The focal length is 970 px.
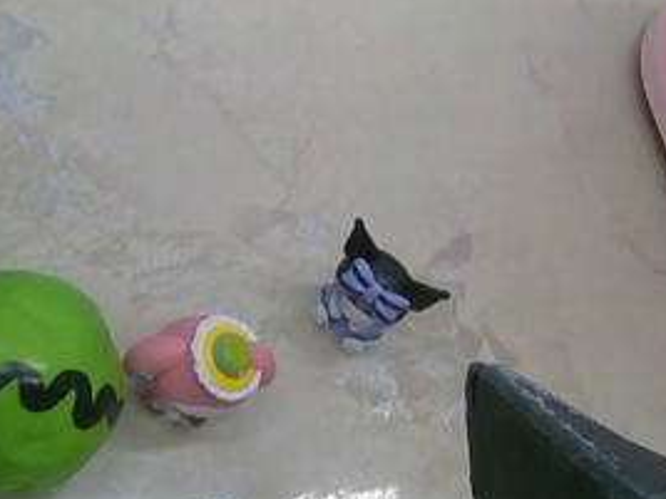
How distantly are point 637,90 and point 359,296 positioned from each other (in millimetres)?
290

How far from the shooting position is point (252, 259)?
1.491 feet

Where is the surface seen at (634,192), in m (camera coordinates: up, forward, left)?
(0.033, 0.575, -0.172)

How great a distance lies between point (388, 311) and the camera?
0.415 m

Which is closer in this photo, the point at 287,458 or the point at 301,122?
the point at 287,458

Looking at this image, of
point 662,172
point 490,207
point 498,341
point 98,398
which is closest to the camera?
point 98,398

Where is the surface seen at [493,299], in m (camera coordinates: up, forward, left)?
(-0.025, 0.501, -0.080)

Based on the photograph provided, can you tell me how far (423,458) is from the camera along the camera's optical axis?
17.57 inches

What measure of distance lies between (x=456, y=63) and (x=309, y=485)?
267 millimetres

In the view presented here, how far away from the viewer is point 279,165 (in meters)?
0.484

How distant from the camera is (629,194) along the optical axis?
573 mm

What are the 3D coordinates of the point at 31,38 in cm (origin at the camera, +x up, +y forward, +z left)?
(10.3, 45.8, 14.7)

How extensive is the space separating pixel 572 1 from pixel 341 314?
307 millimetres

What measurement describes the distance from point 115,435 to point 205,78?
19.1 cm

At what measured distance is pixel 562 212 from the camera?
0.546m

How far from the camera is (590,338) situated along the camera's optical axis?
20.23 inches

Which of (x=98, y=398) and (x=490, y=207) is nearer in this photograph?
(x=98, y=398)

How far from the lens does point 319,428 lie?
431 millimetres

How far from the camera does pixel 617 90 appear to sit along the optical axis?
609mm

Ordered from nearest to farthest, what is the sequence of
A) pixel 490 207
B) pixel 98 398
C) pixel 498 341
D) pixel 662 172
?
pixel 98 398 → pixel 498 341 → pixel 490 207 → pixel 662 172

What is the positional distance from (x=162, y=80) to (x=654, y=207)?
11.47 inches

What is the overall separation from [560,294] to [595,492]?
43.0 centimetres

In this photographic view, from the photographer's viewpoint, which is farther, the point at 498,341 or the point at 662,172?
the point at 662,172
